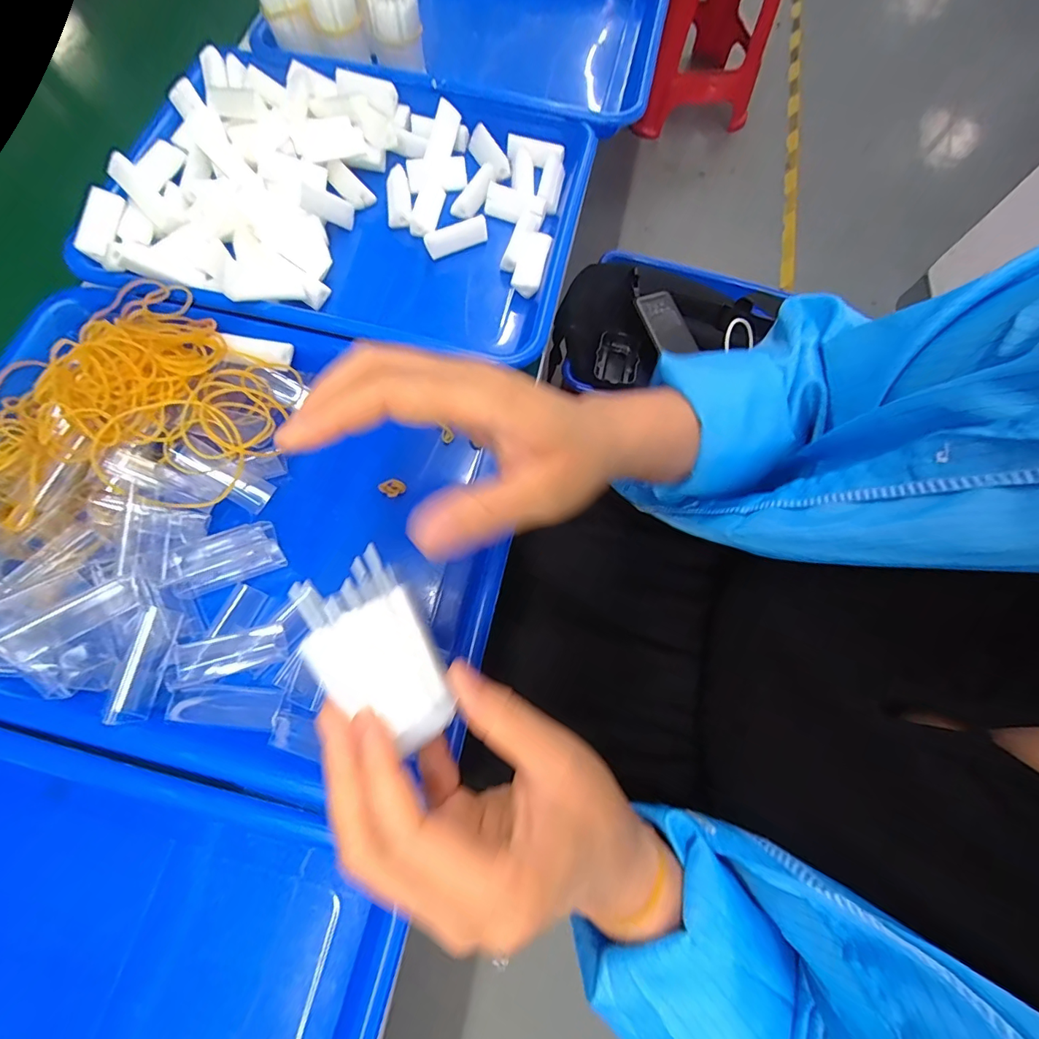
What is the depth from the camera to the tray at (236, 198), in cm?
35.4
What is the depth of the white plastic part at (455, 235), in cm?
34.5
